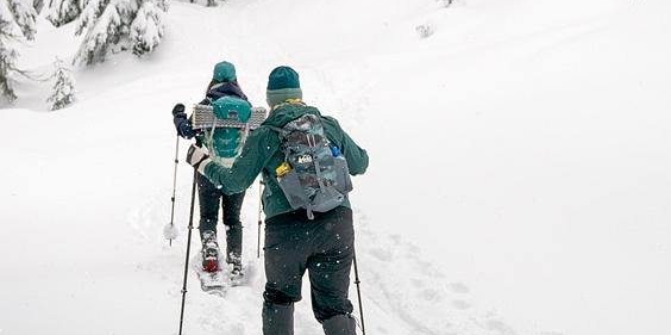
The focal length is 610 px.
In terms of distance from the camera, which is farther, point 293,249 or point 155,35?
point 155,35

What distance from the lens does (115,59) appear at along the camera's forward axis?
792 inches

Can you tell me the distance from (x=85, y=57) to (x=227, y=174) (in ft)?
59.0

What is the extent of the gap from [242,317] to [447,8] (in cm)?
1641

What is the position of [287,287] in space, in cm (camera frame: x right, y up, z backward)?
(-34, -84, -416)

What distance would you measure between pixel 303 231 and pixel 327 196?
300 mm

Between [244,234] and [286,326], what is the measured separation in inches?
135

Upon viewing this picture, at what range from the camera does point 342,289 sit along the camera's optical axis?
4.10m

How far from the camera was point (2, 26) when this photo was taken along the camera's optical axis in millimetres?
17019

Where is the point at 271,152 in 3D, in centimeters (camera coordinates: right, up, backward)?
(-42, 10, -396)

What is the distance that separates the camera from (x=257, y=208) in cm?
857

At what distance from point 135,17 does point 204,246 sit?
1549 cm

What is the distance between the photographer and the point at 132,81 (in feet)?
59.7

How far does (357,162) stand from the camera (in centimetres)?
428

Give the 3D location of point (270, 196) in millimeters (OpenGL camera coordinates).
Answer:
(-439, -195, -4034)

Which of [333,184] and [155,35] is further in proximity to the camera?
[155,35]

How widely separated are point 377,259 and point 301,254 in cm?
308

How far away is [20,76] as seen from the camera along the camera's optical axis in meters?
20.0

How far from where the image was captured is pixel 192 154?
451 cm

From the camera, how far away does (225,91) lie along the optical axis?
238 inches
